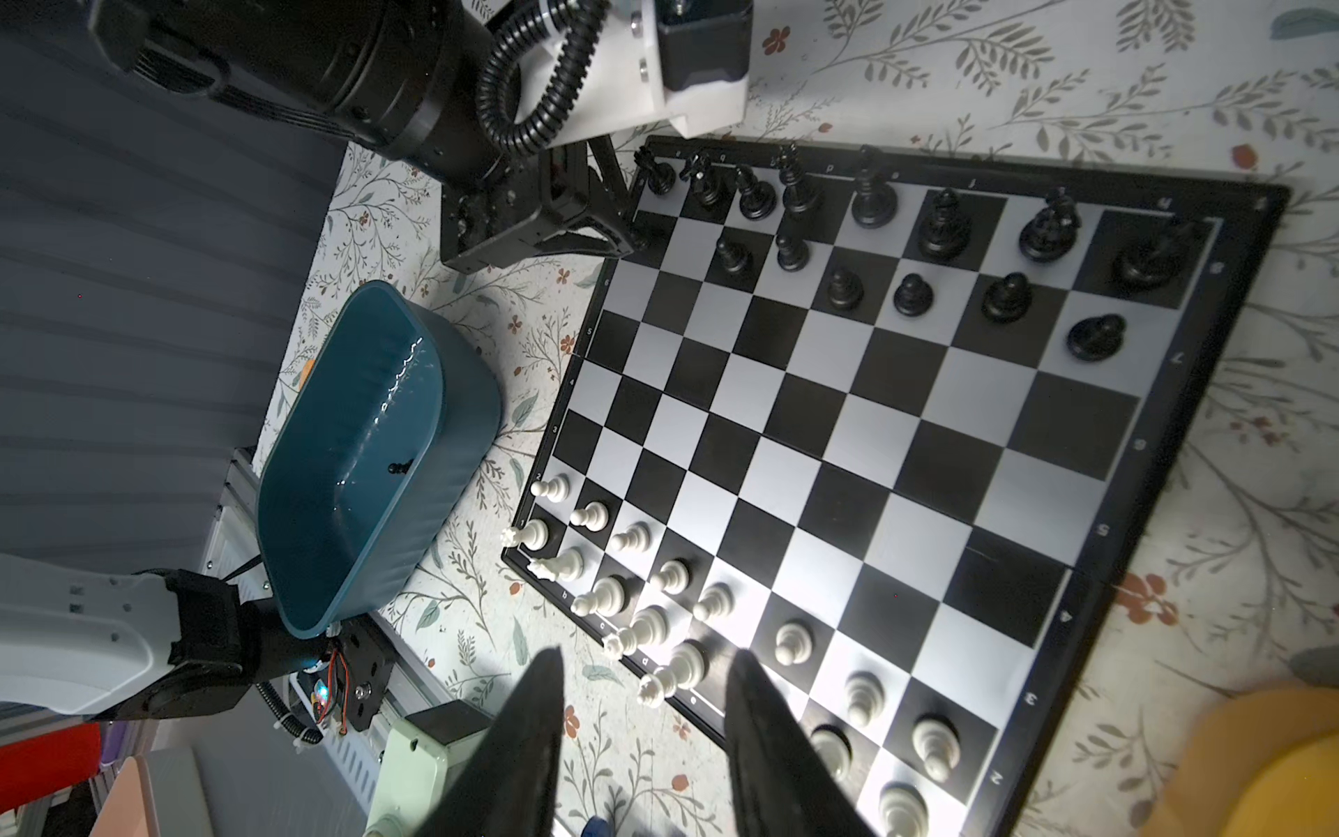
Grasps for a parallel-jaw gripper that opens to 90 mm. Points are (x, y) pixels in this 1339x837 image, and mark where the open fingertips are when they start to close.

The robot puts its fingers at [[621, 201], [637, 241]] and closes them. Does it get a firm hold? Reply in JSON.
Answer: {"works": false, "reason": "misses"}

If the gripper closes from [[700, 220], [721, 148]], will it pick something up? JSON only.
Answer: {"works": true}

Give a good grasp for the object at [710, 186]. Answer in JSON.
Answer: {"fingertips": [[676, 214], [741, 159]]}

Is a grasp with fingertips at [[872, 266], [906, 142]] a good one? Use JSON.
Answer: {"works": true}

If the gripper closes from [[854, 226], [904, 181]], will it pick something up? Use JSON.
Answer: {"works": true}

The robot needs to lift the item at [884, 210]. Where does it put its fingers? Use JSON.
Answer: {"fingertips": [[831, 218], [921, 193]]}

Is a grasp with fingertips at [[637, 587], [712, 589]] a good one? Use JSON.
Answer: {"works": false, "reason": "blocked"}

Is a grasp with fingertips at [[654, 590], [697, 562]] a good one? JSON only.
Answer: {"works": true}

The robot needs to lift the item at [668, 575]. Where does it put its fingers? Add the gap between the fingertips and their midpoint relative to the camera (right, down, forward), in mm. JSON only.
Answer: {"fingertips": [[660, 550], [690, 603]], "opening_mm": 29, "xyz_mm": [15, 84, 250]}

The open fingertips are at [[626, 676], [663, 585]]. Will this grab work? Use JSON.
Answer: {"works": true}

